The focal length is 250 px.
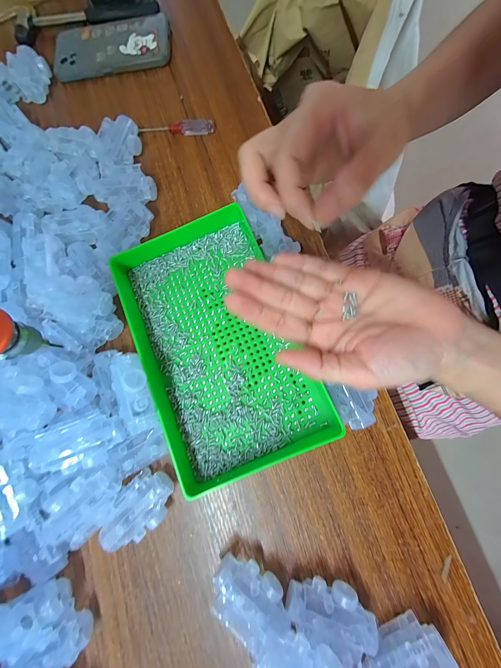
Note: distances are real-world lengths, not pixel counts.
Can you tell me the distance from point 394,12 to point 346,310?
43.2cm

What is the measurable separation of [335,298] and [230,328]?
118 mm

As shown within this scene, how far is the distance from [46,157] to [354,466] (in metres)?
0.494

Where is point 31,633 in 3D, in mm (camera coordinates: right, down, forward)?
(-185, 254, 211)

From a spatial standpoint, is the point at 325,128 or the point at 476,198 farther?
the point at 476,198

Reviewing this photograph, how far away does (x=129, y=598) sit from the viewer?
241mm

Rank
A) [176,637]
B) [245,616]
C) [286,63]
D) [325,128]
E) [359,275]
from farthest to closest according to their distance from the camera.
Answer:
1. [286,63]
2. [176,637]
3. [245,616]
4. [359,275]
5. [325,128]

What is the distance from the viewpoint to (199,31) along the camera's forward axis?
0.346 meters

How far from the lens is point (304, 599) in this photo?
0.687 feet

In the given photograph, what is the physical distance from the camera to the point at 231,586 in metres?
0.211

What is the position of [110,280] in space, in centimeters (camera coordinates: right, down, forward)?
(-15.4, -5.9, 27.4)

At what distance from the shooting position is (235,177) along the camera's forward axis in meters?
0.306

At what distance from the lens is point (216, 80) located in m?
0.333

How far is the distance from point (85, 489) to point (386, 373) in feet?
0.859

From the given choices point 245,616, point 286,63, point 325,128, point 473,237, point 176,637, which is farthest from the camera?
point 286,63

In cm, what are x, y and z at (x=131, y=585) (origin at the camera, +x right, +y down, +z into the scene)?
(-11.6, 24.5, 24.3)

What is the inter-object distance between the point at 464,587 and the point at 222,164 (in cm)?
49.1

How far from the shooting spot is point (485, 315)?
0.274 meters

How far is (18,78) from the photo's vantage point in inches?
12.82

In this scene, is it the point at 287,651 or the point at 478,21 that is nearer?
the point at 287,651

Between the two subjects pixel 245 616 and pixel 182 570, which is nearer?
pixel 245 616

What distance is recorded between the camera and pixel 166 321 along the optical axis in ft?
0.884

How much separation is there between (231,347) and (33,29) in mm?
538
